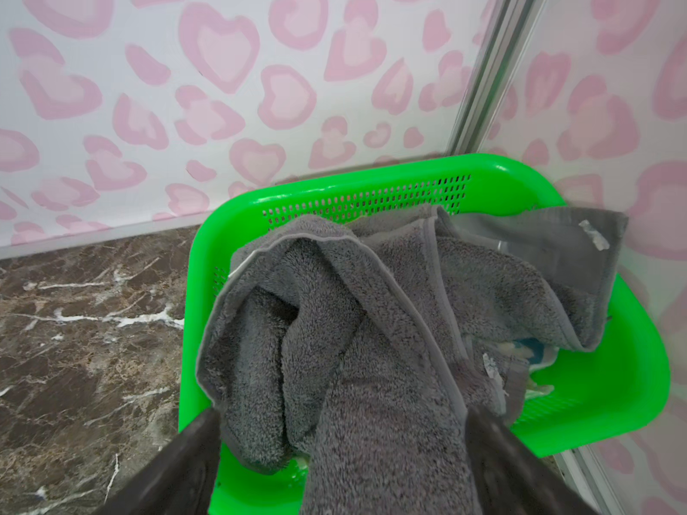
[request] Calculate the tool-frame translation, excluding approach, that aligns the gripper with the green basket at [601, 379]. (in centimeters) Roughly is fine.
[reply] 22 centimeters to the right; 11 centimeters down
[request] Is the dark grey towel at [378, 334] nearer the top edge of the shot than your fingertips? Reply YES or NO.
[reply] YES
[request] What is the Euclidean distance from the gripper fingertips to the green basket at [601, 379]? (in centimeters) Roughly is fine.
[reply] 27 centimeters
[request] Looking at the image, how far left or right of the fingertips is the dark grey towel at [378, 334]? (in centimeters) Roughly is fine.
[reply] 3 centimeters to the right
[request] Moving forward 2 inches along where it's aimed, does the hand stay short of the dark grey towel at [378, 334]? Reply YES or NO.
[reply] YES
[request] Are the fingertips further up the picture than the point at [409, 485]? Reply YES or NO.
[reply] YES
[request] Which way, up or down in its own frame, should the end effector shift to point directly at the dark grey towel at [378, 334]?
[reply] down
